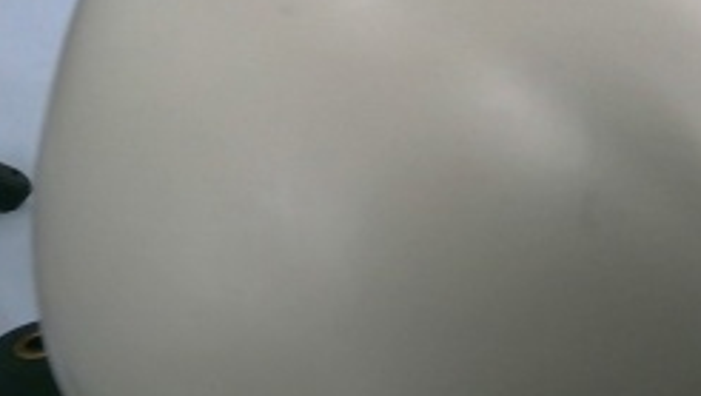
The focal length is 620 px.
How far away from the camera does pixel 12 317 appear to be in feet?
0.89

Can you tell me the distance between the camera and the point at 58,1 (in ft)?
1.29

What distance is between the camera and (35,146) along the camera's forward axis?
32.4 cm

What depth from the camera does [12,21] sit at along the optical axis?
14.93 inches
